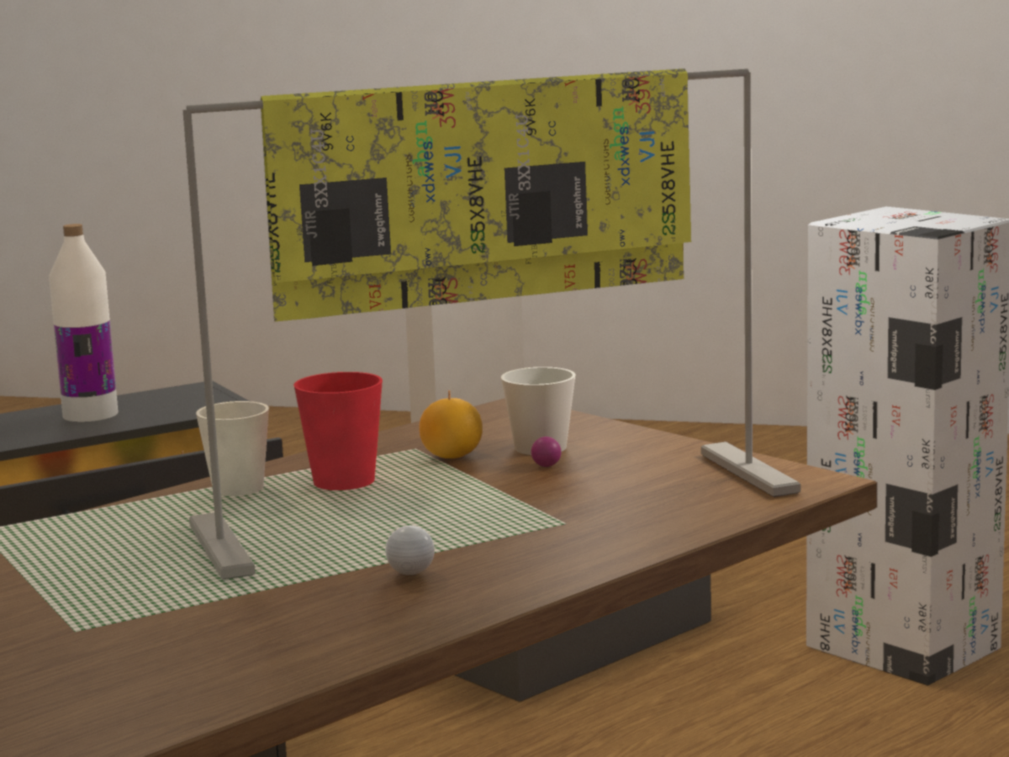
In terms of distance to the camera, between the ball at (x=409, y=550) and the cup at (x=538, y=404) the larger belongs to the cup.
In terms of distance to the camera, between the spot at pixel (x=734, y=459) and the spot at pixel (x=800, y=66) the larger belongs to the spot at pixel (x=800, y=66).
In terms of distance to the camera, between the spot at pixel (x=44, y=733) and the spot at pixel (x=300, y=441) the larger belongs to the spot at pixel (x=300, y=441).
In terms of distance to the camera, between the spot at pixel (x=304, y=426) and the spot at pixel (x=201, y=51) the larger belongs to the spot at pixel (x=201, y=51).
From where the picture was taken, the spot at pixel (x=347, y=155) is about 1.6 meters away.
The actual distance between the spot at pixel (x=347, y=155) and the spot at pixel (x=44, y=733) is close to 0.6 meters.
